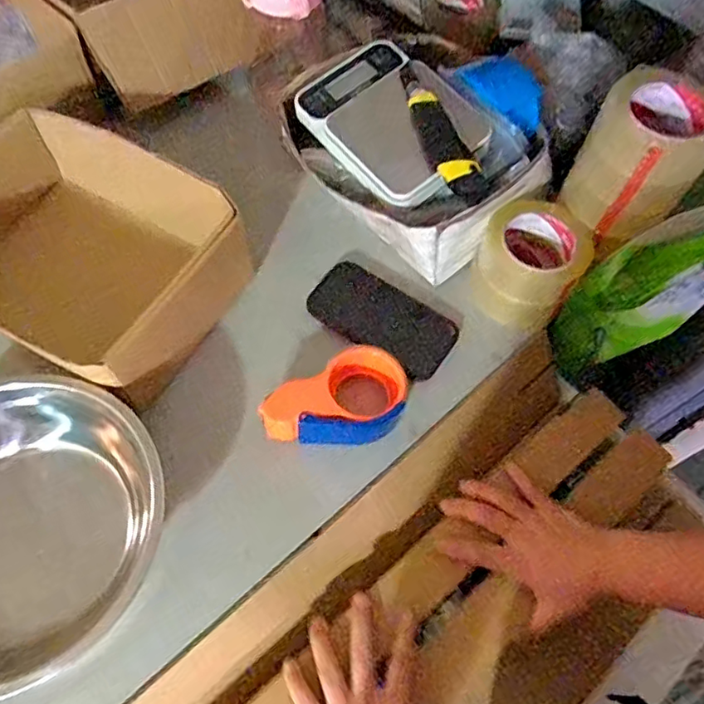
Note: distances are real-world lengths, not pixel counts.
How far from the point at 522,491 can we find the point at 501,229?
0.273 m

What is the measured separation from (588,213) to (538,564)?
36.1 cm

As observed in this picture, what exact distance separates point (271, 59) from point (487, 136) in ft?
1.162

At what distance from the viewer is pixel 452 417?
0.611 meters

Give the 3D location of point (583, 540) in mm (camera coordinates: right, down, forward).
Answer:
(211, 172, 527)

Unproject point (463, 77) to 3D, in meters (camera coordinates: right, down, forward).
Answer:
(0.129, -0.316, 0.664)

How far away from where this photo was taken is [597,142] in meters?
0.571

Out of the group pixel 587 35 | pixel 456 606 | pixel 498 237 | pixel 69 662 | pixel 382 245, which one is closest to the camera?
pixel 69 662

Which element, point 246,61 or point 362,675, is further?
point 246,61

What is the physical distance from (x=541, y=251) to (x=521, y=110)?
0.170 m

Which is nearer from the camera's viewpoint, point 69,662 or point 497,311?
point 69,662

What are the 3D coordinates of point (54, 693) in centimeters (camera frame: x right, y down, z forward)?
(-24.2, 27.8, 46.9)

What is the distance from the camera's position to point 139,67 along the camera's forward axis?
2.423ft

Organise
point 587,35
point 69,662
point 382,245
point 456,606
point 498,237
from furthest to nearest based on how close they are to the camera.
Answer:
point 587,35 → point 382,245 → point 498,237 → point 456,606 → point 69,662

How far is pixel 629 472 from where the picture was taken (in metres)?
0.621

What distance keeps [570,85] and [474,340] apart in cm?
43.6

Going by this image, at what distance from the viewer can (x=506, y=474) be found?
1.929 feet

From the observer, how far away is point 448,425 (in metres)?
0.609

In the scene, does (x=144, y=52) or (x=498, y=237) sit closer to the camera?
(x=498, y=237)

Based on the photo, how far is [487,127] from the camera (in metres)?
0.644

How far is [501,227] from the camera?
2.031 ft

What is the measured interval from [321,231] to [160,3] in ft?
1.197

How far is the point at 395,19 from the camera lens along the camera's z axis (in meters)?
0.858
